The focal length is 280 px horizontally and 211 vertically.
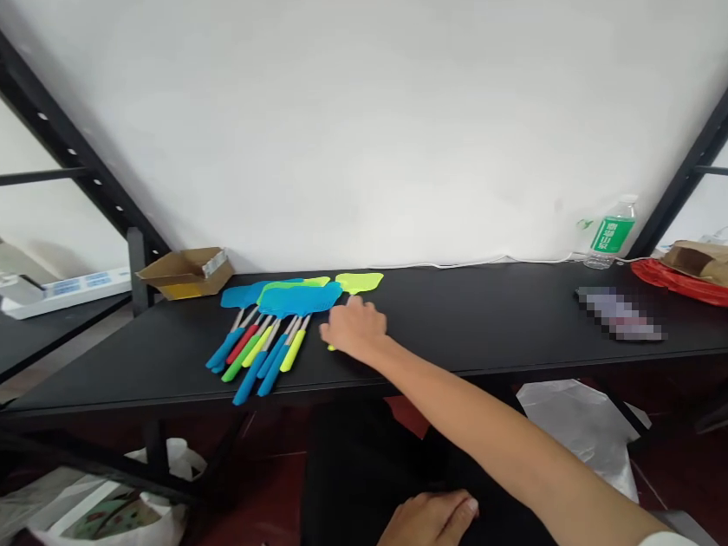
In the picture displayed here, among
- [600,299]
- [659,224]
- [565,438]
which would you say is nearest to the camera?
[600,299]

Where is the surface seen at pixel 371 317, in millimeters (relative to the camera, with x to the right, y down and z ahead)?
(14, 87, 420)

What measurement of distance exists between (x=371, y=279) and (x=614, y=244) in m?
0.581

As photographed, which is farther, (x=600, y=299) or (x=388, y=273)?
(x=388, y=273)

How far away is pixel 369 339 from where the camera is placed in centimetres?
37.6

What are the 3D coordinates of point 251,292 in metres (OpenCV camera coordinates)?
(-0.218, 0.056, 0.651)

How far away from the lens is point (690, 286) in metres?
0.405

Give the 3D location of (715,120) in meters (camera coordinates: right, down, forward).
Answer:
(0.651, -0.385, 0.377)

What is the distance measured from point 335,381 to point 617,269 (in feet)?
2.383

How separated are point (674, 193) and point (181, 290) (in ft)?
3.607

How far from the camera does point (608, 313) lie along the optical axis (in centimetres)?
39.2

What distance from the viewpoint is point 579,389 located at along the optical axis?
0.928m

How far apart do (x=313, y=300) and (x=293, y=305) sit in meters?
0.036

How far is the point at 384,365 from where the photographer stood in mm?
328

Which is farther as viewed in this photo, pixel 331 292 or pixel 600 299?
pixel 331 292

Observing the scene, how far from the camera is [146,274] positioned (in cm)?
64.1

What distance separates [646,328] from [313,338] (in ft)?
1.825

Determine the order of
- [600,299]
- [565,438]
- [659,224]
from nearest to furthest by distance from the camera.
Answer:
[600,299] < [659,224] < [565,438]

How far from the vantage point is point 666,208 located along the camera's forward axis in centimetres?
50.4

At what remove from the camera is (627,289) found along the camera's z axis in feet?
1.584

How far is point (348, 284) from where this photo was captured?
0.634m

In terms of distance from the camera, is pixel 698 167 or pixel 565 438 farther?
pixel 565 438

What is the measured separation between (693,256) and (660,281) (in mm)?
133
